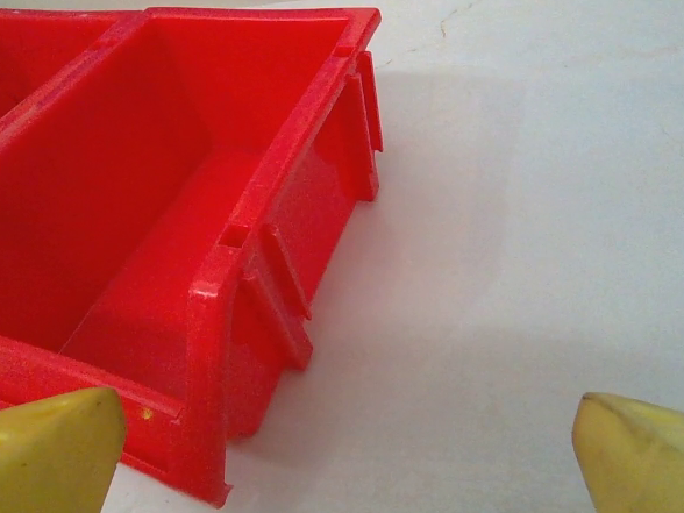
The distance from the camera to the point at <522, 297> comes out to 0.179 meters.
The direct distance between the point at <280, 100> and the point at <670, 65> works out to 0.217 meters.
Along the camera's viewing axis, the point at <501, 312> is 0.177 meters out.
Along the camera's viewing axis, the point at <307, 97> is 0.151 meters out.
